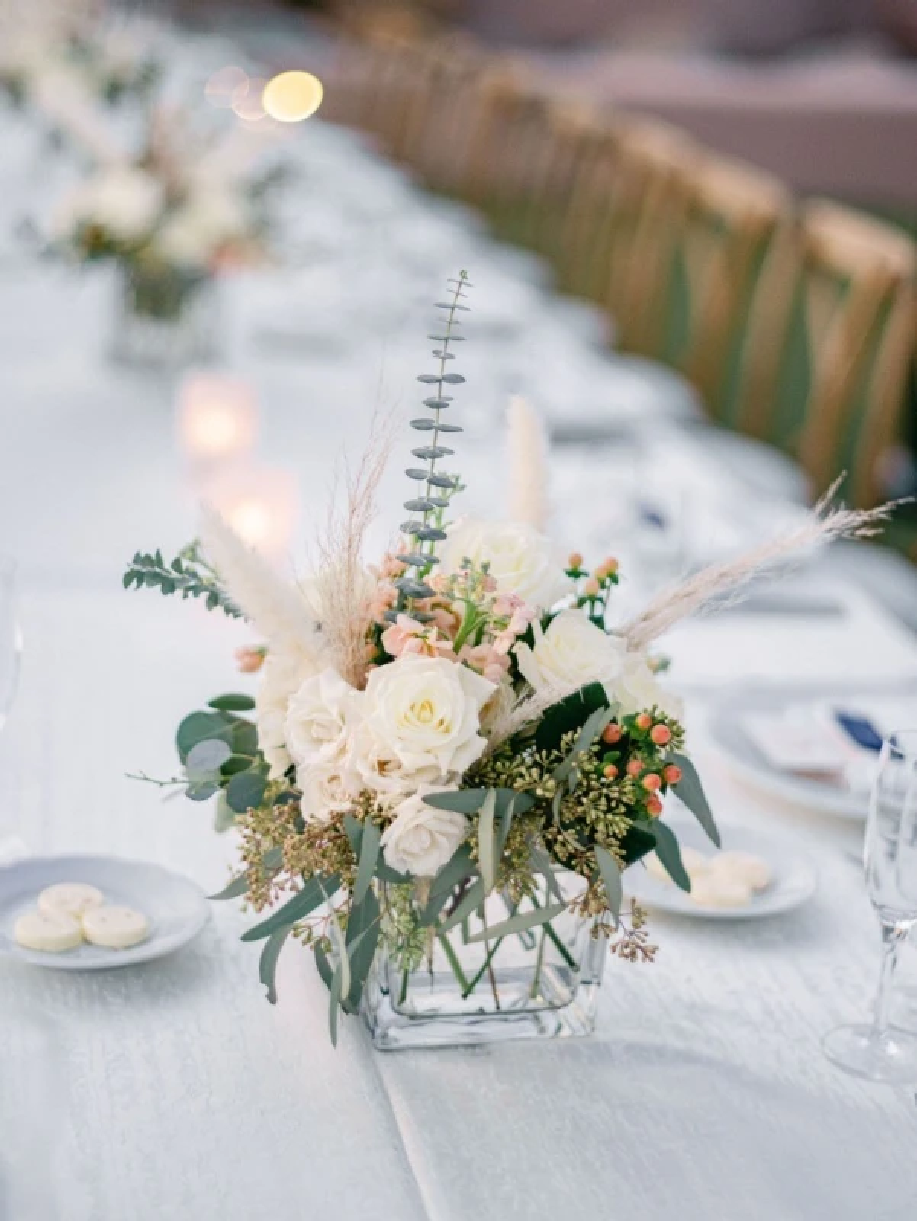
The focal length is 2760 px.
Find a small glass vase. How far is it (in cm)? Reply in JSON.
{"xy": [485, 977], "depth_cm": 146.6}
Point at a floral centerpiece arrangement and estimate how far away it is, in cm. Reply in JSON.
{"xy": [447, 750], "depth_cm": 135.0}
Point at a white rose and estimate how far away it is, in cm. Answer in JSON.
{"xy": [420, 722], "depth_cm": 134.8}
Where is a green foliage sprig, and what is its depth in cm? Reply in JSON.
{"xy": [431, 455], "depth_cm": 136.0}
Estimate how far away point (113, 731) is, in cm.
182.0
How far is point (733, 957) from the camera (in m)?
1.581
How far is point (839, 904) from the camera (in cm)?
165.4
